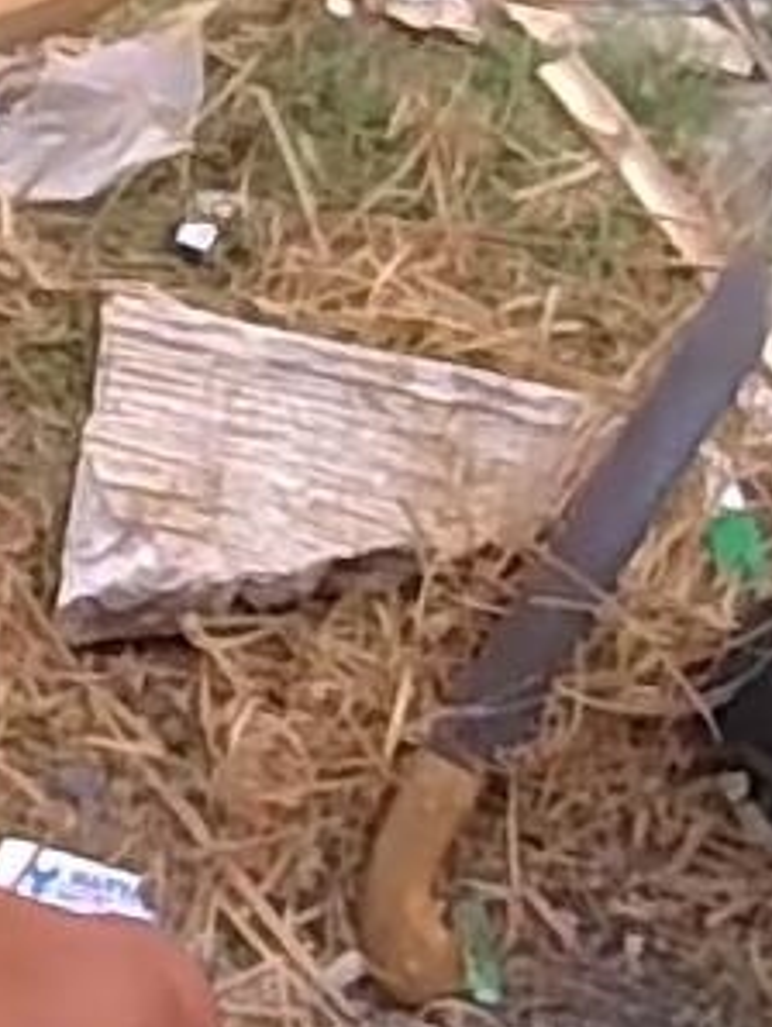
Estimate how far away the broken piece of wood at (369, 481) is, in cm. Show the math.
Edges: (85, 416), (619, 416)
True span ≈ 21.9 cm
Apparent span = 619 − 85 = 534 px
Focal length ≈ 1980 px
Distance = focal length × true span ÷ apparent span = 1980 × 21.9 ÷ 534 = 81.2 cm
